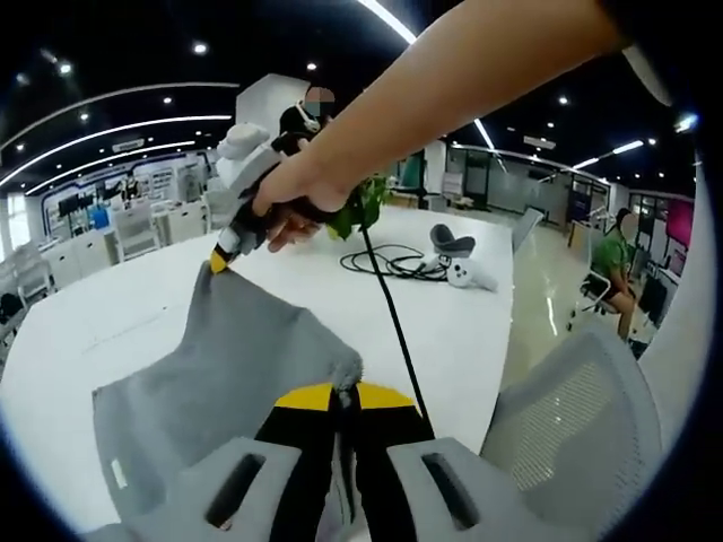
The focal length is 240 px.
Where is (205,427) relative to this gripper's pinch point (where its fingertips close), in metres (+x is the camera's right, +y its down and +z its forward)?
(-0.165, 0.120, 0.060)

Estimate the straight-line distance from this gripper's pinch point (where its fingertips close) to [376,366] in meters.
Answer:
0.215

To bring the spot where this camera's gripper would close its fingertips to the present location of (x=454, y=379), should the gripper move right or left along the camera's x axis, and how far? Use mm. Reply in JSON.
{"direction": "right", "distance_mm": 140}

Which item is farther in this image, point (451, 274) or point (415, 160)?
point (415, 160)

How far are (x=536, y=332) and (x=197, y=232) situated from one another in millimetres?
3559

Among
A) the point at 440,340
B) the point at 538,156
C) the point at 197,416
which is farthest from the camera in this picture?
the point at 538,156

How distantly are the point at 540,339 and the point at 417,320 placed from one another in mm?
1857

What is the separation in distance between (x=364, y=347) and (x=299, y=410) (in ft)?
0.934

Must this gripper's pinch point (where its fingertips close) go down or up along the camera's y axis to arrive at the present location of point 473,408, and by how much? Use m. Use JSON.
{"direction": "down", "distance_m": 0.119}

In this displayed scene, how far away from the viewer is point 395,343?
0.365 metres

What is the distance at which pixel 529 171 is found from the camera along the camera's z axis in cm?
499.8

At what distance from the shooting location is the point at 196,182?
2.635 meters

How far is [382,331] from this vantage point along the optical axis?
1.300 ft

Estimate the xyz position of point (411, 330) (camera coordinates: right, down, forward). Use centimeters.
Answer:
(9.6, 9.7, 39.8)

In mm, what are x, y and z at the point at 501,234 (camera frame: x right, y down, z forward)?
(820, -224, 1162)

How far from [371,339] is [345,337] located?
0.139 feet

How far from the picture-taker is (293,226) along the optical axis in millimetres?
313

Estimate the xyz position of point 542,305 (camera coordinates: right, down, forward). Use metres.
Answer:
(2.006, 0.339, 1.976)

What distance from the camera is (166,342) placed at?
315mm

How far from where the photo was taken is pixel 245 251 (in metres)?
0.300

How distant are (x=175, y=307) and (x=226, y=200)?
2.511m

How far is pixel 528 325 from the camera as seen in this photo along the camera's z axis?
169.8cm

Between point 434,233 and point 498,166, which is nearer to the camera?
point 434,233

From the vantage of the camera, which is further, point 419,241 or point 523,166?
point 523,166

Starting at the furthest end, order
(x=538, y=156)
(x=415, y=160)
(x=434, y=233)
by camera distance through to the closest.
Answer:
(x=538, y=156)
(x=415, y=160)
(x=434, y=233)

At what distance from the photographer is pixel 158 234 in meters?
1.886

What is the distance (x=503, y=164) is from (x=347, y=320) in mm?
7262
